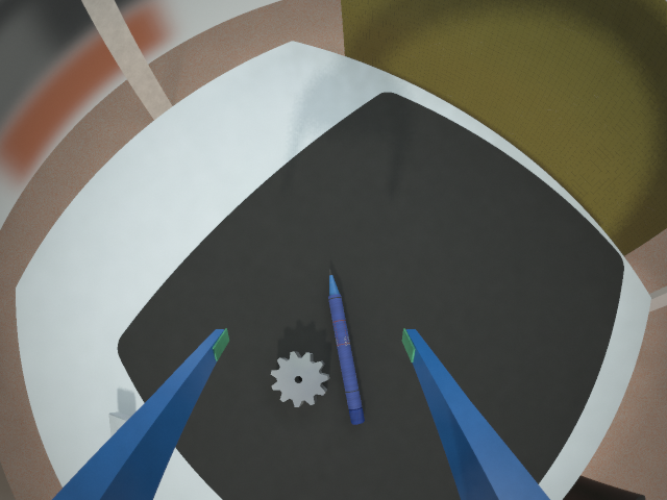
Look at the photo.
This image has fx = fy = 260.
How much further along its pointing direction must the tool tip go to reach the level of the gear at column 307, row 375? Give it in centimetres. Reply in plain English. To be level with the gear at column 307, row 375, the gripper must still advance 3.7 centimetres.
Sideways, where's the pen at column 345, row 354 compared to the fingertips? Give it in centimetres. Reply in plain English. To line the gripper up with the pen at column 345, row 354, it needs to move 2.0 centimetres to the right.
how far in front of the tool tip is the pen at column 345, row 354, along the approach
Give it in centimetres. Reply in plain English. The axial distance from the jaws to the pen at column 345, row 354 is 4.8 centimetres.
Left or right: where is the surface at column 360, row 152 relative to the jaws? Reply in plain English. Relative to the end effector, the surface at column 360, row 152 falls on the right.
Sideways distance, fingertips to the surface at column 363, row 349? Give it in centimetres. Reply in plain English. The lateral offset of the surface at column 363, row 349 from the gripper fingertips is 3.6 centimetres to the right.
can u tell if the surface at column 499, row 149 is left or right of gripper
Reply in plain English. To reach the surface at column 499, row 149, the hand has to go right.
